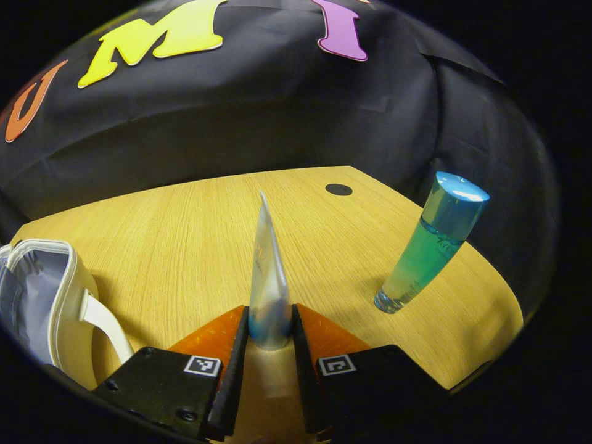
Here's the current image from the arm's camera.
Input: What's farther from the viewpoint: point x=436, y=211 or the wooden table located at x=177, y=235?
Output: the wooden table located at x=177, y=235
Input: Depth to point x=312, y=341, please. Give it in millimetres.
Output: 86 mm
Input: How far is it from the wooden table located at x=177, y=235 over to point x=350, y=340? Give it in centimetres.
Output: 23.0 cm
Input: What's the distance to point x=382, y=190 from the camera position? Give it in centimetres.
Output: 37.2 cm
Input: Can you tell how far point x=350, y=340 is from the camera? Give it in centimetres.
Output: 8.5 cm
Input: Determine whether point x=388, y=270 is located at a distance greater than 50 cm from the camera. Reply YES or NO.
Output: NO
